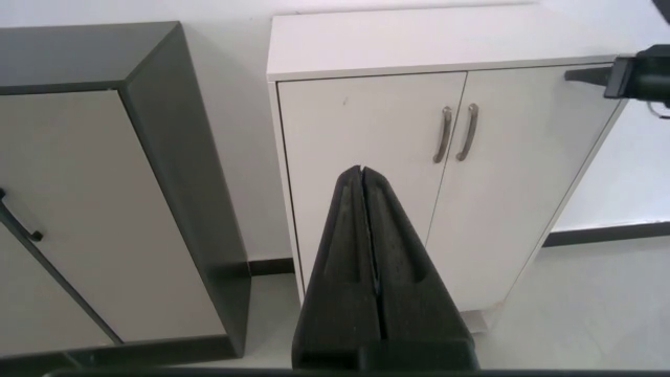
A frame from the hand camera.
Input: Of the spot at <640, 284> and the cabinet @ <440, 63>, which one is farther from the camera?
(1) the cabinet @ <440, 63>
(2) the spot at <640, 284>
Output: 2
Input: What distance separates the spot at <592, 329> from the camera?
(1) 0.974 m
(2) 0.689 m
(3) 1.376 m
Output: 1
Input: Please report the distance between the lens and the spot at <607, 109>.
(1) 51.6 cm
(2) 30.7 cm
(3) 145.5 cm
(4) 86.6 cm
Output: 1
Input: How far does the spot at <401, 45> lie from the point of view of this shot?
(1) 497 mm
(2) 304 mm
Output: 1
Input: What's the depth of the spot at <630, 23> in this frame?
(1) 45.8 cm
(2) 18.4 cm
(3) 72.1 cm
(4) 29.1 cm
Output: 3
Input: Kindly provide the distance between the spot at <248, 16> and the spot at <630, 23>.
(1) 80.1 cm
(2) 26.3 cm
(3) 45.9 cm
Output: 1
